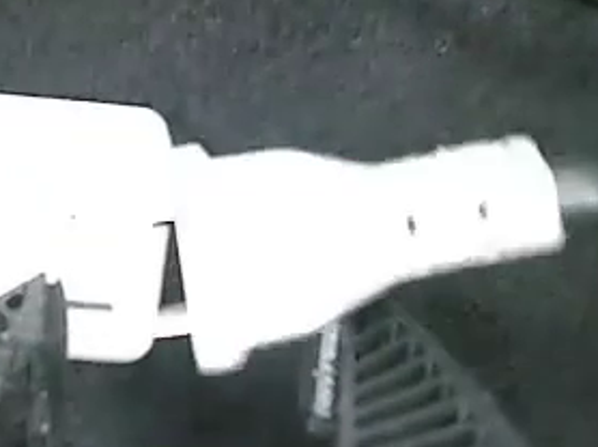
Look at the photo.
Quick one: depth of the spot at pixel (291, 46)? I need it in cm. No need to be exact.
13 cm
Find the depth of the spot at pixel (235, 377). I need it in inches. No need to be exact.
5 in
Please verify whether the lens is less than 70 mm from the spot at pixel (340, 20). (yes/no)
no
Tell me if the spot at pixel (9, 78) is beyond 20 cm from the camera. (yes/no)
no
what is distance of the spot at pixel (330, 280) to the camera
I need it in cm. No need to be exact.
11 cm
